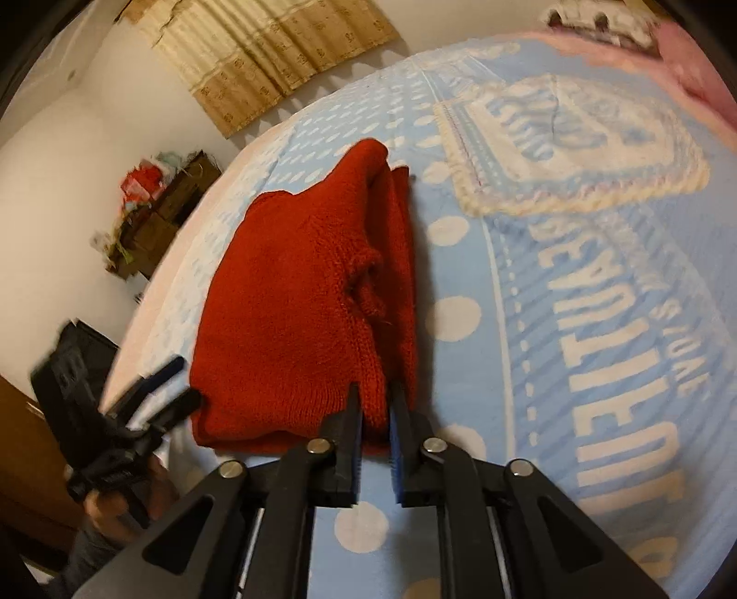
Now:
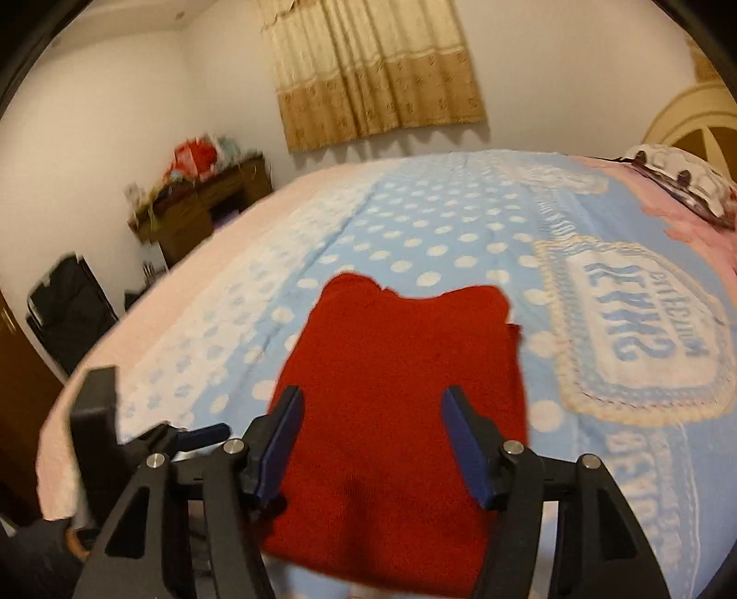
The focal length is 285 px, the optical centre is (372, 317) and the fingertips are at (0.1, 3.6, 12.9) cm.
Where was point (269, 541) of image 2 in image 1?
[204, 430]
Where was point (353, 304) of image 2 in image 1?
[262, 217]
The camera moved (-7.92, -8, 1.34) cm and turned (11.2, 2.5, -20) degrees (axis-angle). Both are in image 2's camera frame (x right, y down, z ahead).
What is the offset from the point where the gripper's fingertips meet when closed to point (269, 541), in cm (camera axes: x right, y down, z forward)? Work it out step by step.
Match in image 1: (204, 430)
Lens distortion: too large to triangulate
Depth by eye ~ 13.7 cm
Right of the camera ~ -6.9 cm
Down from the camera ~ 15.0 cm
Offset = (right, down, depth) - fingertips = (-6.9, 15.0, 13.7) - (0.1, 3.6, 12.9) = (-7.0, 11.4, 0.8) cm
Would the fingertips close on that exact spot? no
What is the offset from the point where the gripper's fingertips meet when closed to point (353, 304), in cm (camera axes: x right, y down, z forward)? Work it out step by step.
Match in image 1: (262, 217)
Lens distortion: too large to triangulate
Depth by eye ~ 30.3 cm
Right of the camera = (x - centre x) * depth / focal length = (353 - 372) * 30.3 / 285 = -2.0 cm
Down from the camera = (y - centre y) * depth / focal length = (304 - 317) * 30.3 / 285 = -1.4 cm
Offset = (right, down, depth) - fingertips = (-2.0, -1.4, 30.3) - (0.1, 3.6, 12.9) = (-2.1, -5.0, 17.4) cm
Would the fingertips close on that exact spot? no
